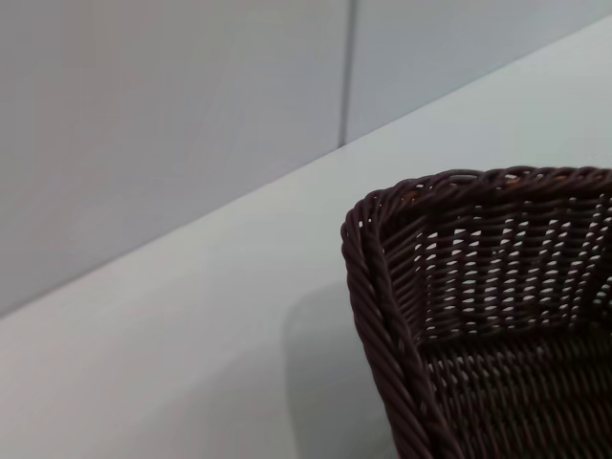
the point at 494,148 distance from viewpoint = 48 cm
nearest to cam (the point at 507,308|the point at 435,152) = The point at 507,308
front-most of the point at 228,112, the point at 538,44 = The point at 228,112
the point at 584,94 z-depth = 53 cm
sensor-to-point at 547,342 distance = 34 cm
